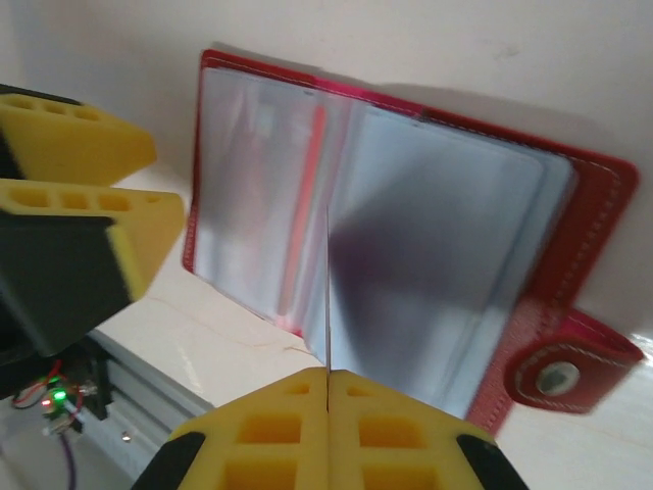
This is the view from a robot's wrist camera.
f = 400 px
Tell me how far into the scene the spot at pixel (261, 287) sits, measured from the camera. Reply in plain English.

Relative to the camera, the spot at pixel (261, 287) sits at a depth of 17.8 centimeters.

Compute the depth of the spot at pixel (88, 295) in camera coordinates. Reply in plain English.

The spot at pixel (88, 295) lies at roughly 13.4 centimeters from the camera.

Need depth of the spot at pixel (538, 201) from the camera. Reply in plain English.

The distance between the lens and the spot at pixel (538, 201) is 10.2 centimeters.

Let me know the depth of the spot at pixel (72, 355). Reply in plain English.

Measured from the camera, the spot at pixel (72, 355) is 32.8 centimeters away.

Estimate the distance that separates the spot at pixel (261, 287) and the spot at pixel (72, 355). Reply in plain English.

The direct distance between the spot at pixel (261, 287) and the spot at pixel (72, 355) works out to 24.6 centimeters.

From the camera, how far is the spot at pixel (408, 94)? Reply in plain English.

Looking through the camera, the spot at pixel (408, 94) is about 12.5 centimeters away.

